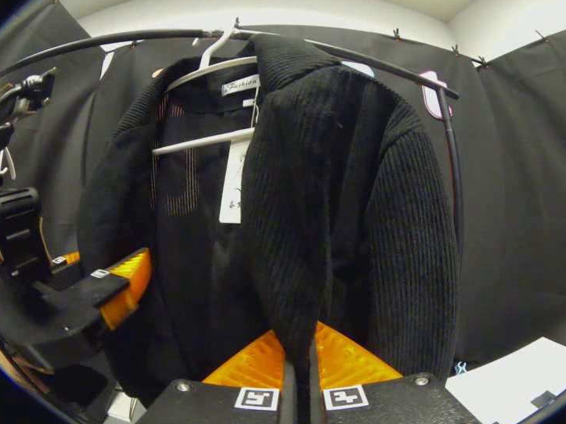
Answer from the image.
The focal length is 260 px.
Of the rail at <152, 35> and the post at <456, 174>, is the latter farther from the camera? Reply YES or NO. YES
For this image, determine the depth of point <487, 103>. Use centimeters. 83.8 centimeters
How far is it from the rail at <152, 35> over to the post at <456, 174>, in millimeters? 513 millimeters
